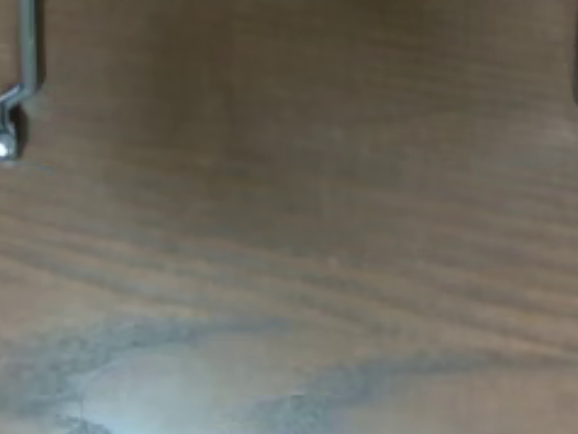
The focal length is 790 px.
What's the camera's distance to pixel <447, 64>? 281 millimetres from the camera.
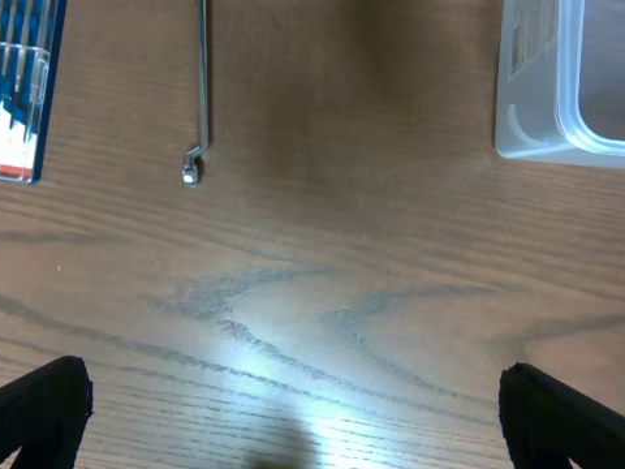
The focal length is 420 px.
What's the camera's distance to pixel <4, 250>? 275 millimetres from the camera.
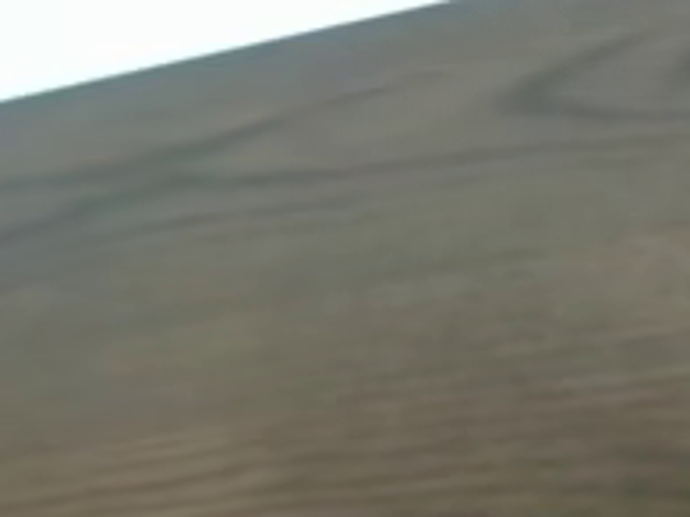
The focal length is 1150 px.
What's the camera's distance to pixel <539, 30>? 609 millimetres from the camera.
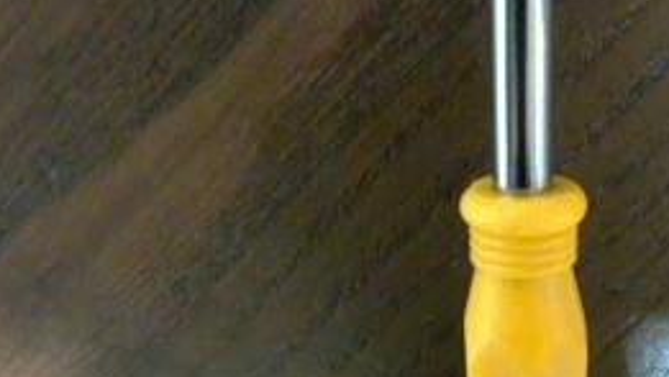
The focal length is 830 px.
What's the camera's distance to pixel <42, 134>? 87 millimetres from the camera.
